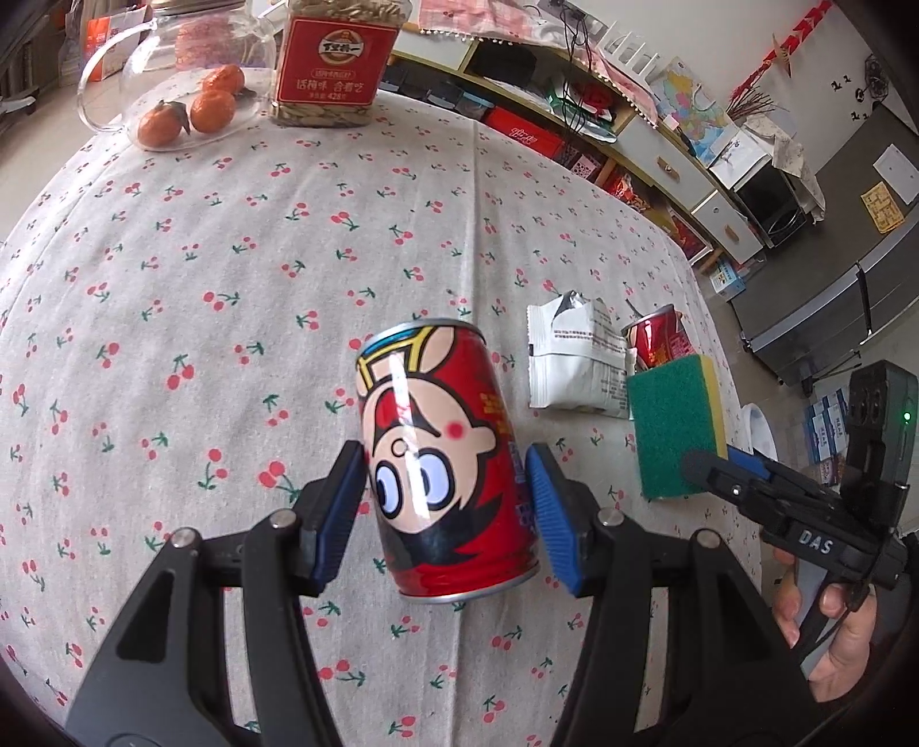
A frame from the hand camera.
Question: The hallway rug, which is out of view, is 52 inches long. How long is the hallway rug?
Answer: 52 inches

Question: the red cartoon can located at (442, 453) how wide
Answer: 4.7 cm.

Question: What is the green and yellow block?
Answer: It looks like a cleaning sponge with a scouring side.

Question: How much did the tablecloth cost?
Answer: I can't tell the tablecloth's price from a photo.

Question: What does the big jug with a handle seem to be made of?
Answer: Clear glass or plastic

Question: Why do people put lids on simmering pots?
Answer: A lid traps heat and steam, so food cooks faster and less water boils away.

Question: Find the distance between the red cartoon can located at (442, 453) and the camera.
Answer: 9.6 cm.

